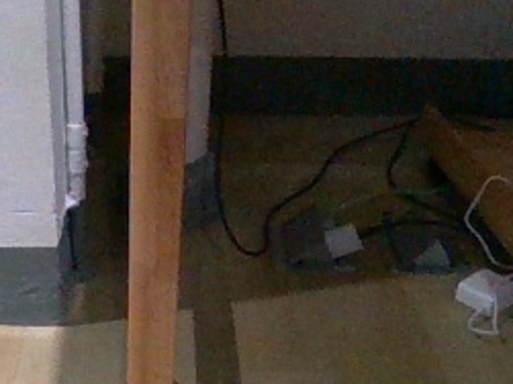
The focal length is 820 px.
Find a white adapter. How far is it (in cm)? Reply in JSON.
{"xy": [483, 291], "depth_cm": 104.2}
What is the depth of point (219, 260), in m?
1.14
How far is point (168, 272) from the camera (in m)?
0.62
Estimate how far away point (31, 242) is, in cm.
89.2
